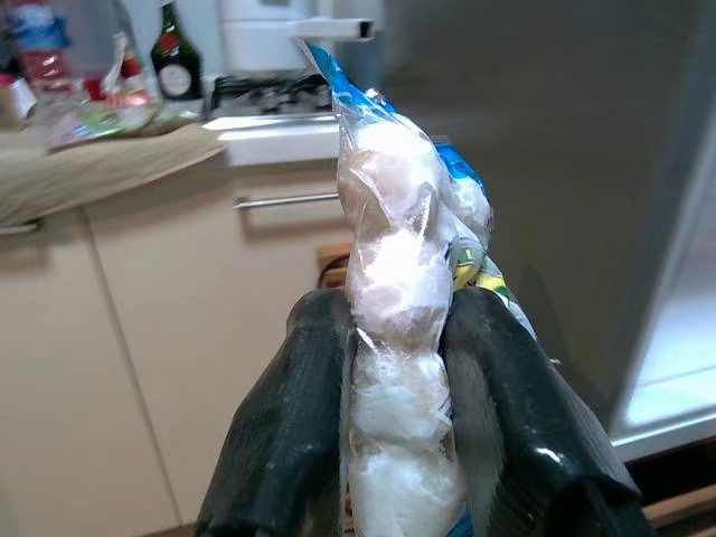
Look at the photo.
| depth offset the spot at (289, 150) relative to the spot at (637, 305) | 0.34 m. |
| depth at the spot at (119, 385) | 0.68 m. |
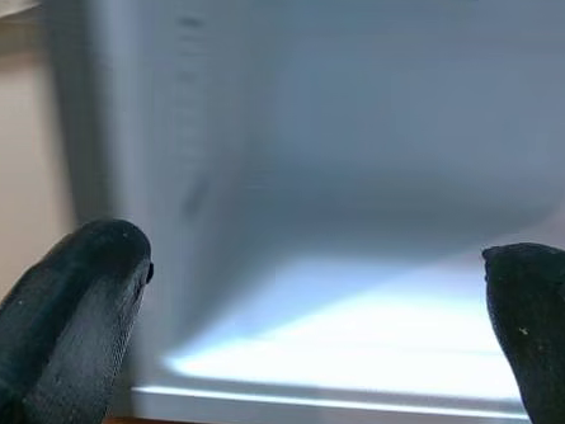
| depth offset the spot at (235, 302) relative to the spot at (443, 403) | 0.05 m. |
| depth at the spot at (100, 268) | 0.08 m. |
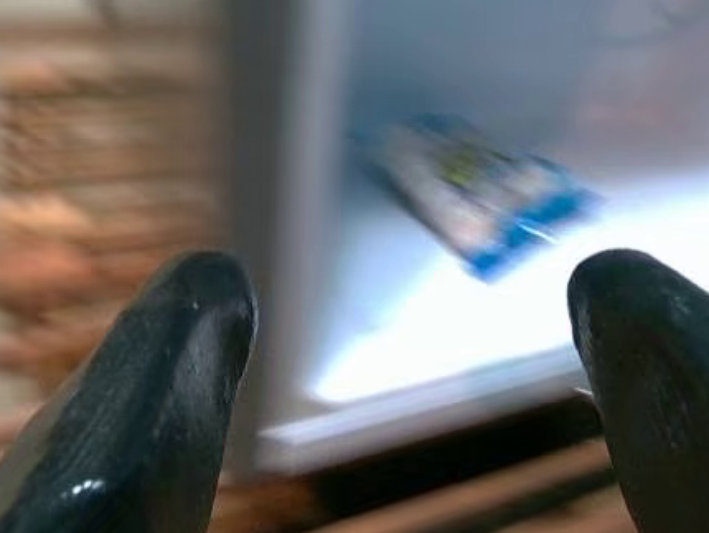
| depth offset the spot at (487, 155) relative to the spot at (264, 484) | 0.09 m. |
| depth at the spot at (480, 259) | 0.33 m. |
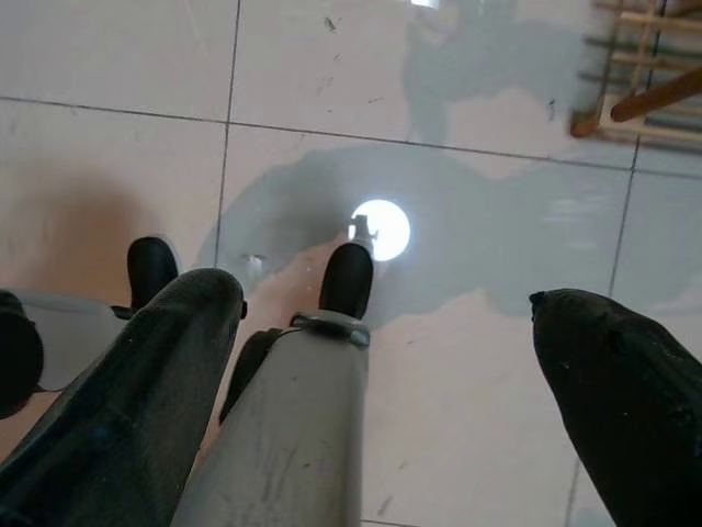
| depth at the spot at (471, 351) | 0.64 m. |
